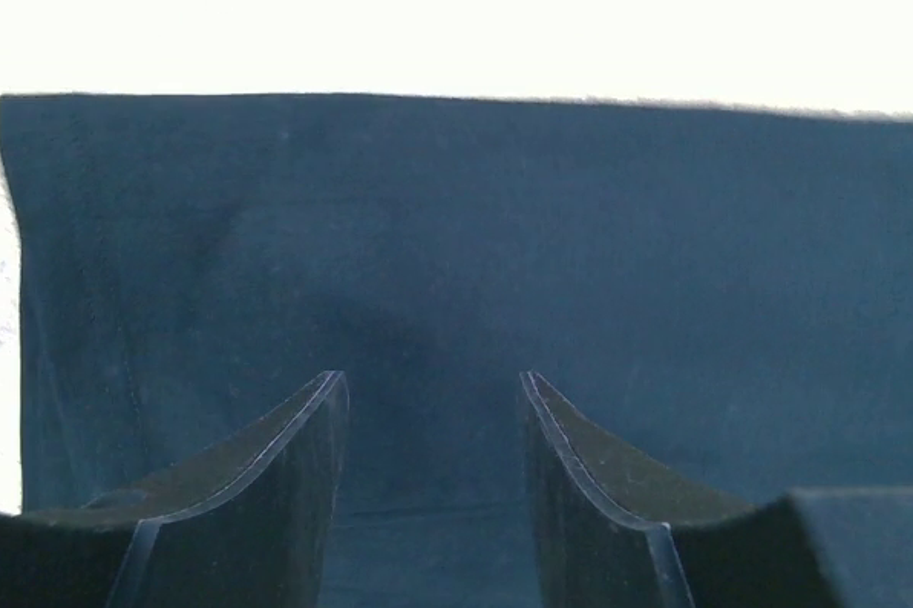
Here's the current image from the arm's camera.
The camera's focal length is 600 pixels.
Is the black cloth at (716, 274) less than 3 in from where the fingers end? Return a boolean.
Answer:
False
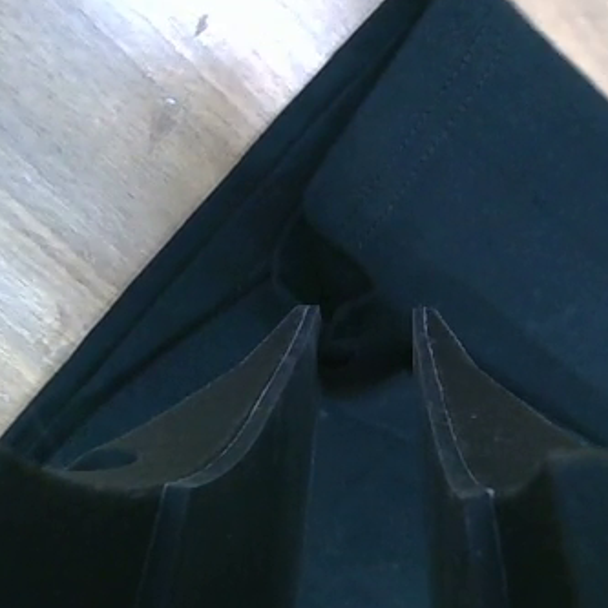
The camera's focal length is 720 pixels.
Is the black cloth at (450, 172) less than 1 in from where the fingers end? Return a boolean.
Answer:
False
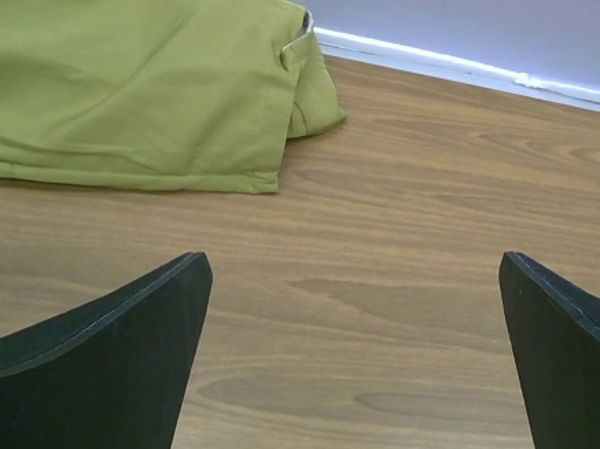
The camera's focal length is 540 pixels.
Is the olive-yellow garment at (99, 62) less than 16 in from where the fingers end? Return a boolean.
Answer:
True
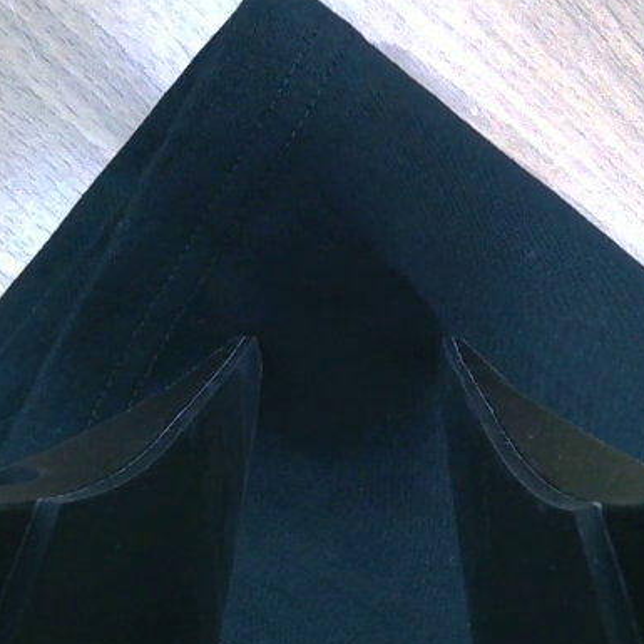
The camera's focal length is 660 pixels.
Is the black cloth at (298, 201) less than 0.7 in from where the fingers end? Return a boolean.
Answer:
False
